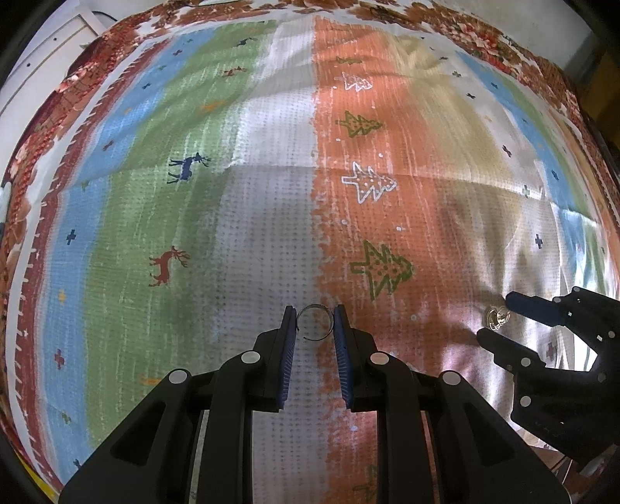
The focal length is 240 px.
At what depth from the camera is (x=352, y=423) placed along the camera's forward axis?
0.11m

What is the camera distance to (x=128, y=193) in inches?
5.88

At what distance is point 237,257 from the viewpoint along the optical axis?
0.14m

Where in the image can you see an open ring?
(315, 322)

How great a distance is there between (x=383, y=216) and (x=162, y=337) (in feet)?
0.55

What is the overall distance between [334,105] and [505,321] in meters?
0.24

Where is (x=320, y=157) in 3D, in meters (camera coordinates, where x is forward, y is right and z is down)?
(0.171, 0.005, -0.075)

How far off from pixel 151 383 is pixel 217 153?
0.17 meters

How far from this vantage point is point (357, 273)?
0.473 ft

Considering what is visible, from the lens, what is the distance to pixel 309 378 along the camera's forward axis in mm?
121

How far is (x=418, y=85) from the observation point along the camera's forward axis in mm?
224

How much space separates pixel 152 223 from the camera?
0.14 meters

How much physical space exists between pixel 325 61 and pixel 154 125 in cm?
21.2

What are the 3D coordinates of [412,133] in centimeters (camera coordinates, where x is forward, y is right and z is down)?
(18.9, 9.2, -11.5)

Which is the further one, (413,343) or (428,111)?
(428,111)

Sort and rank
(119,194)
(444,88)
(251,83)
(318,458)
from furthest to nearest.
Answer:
(444,88), (251,83), (119,194), (318,458)

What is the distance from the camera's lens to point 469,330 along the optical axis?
0.14 metres

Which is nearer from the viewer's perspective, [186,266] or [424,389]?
[424,389]
